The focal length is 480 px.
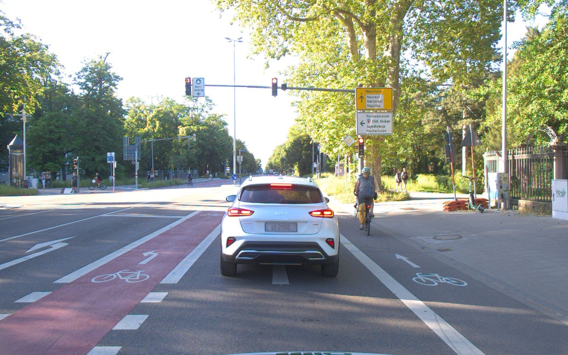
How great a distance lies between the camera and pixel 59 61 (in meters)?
23.8

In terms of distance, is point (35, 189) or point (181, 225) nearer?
point (181, 225)

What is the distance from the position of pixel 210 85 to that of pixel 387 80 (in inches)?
374

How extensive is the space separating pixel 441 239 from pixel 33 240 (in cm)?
948

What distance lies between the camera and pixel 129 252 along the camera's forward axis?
30.4 ft

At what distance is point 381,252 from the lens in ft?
32.2

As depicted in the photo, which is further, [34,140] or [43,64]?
[34,140]

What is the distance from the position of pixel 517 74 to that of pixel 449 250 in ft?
35.1

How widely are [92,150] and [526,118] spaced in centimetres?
5699

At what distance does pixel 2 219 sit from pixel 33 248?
9034mm

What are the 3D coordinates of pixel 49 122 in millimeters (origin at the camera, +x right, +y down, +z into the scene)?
(-29951, -6224, 59859)

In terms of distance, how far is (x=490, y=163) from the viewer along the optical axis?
18.8m

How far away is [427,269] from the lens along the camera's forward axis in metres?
8.04

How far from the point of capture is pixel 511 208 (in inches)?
666

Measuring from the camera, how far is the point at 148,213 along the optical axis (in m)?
18.1

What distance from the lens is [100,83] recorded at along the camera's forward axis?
62090 millimetres

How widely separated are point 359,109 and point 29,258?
55.5 feet

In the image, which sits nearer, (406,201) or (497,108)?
(497,108)

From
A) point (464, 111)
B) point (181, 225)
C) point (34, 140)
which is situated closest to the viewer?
point (181, 225)

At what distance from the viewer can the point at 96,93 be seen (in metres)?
62.1

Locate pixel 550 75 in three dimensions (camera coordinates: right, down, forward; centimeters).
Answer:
(904, -325, 1649)

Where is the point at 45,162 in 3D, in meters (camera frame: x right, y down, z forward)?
(-31.18, -1.51, 61.18)

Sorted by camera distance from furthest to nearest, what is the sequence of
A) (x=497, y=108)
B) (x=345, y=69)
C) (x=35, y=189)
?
(x=35, y=189)
(x=345, y=69)
(x=497, y=108)
